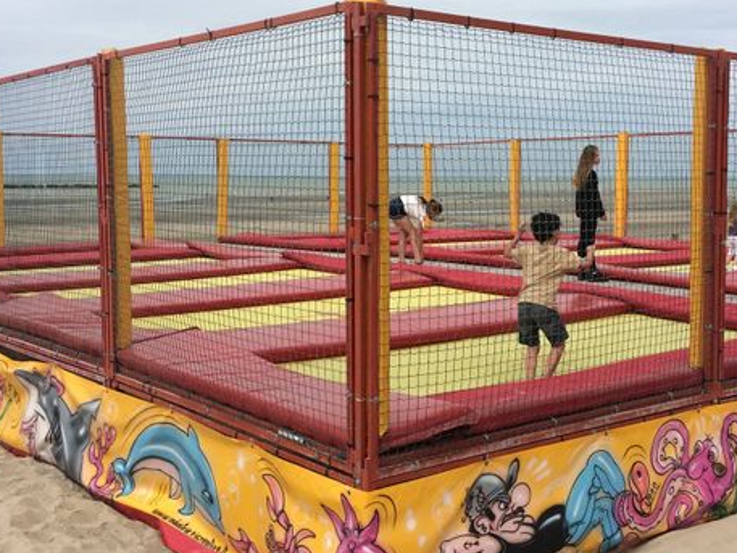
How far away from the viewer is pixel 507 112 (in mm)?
3396

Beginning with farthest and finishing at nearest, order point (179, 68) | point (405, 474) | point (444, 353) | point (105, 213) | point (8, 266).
point (8, 266) → point (444, 353) → point (105, 213) → point (179, 68) → point (405, 474)

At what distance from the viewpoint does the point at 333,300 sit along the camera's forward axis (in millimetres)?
7994

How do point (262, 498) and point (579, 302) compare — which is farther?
point (579, 302)

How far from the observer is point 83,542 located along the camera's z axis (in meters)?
4.39

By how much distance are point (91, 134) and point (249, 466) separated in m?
2.24

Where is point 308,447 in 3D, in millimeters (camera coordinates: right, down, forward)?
(-231, 663, 3502)

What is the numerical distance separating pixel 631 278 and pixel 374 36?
569 centimetres

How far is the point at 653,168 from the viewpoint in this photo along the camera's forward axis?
484 cm

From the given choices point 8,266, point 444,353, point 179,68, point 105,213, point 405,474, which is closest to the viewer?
point 405,474

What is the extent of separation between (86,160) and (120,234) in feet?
3.38

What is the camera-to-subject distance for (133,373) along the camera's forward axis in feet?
15.7

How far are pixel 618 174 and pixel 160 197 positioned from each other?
7.79 meters

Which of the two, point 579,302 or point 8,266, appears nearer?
point 579,302

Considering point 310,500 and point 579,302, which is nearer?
point 310,500

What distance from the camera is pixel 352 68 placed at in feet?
10.2

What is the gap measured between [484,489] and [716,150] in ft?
6.89

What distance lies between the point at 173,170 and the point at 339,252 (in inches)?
223

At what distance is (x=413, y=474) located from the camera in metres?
3.33

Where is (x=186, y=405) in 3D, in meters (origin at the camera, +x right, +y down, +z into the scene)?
(-0.85, 0.60, 4.23)

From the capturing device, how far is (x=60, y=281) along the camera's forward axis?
833 centimetres

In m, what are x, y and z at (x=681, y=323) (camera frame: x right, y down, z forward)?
(2.46, 0.37, 6.89)

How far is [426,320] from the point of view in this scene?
643 cm
